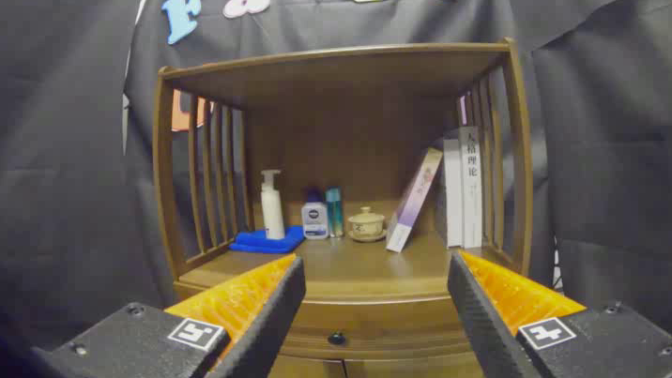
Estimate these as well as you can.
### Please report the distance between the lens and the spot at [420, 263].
The depth is 0.521m.

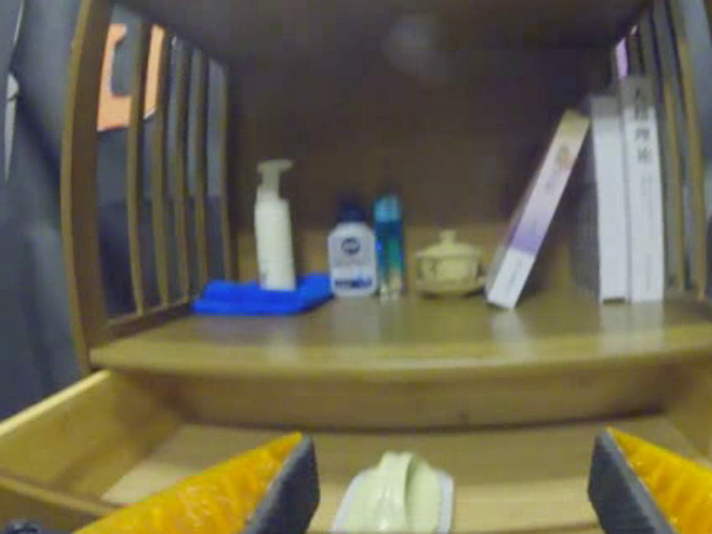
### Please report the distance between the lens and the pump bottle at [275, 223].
The depth is 0.669m.

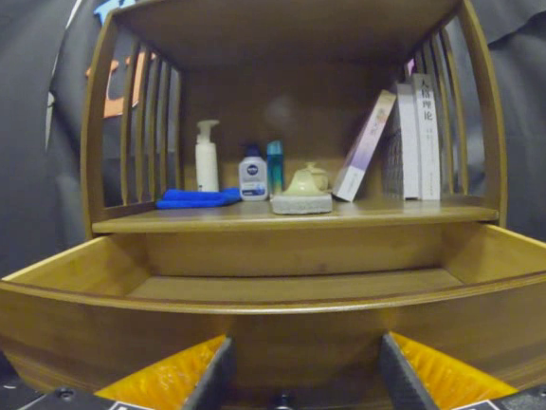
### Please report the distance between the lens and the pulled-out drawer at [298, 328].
The depth is 0.134m.

